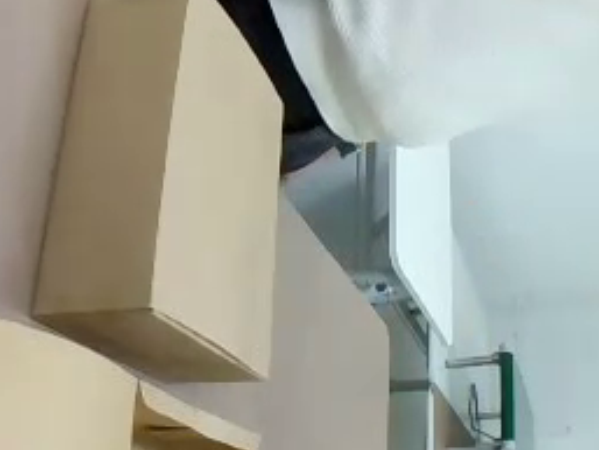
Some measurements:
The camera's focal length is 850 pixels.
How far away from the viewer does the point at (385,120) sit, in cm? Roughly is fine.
Approx. 99 centimetres

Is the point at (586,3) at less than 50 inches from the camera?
Yes

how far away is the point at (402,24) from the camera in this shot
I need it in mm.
Approx. 913 millimetres

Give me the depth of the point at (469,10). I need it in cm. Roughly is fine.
Approx. 89 centimetres

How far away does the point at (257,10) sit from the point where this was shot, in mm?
Approx. 966 millimetres

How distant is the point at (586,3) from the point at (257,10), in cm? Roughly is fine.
Approx. 37 centimetres

